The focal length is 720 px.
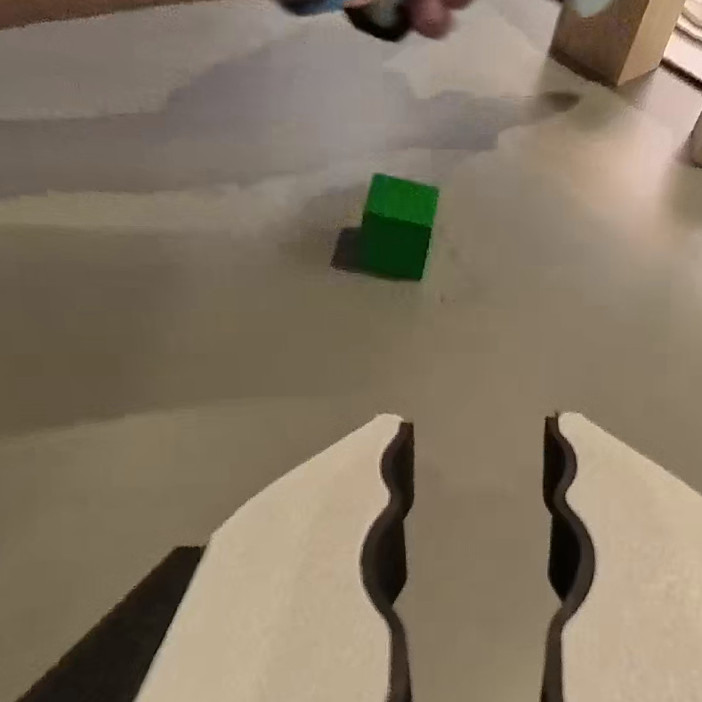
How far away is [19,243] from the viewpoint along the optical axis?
0.277 m

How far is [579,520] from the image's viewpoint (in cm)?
9.1

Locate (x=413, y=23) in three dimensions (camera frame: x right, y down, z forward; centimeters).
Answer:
(3.0, -12.9, 32.4)

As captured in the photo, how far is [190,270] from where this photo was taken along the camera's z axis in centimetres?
27.6

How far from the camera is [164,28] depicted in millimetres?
393

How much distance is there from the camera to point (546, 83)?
16.44 inches

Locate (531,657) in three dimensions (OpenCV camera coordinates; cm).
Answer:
(4.9, 8.5, 17.9)

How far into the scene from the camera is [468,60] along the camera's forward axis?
42.1 cm

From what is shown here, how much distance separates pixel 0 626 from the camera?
0.589ft

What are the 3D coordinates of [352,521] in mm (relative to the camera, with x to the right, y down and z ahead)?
(1, 24, 96)

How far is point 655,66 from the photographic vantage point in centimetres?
44.7

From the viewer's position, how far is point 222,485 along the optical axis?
21.3 cm
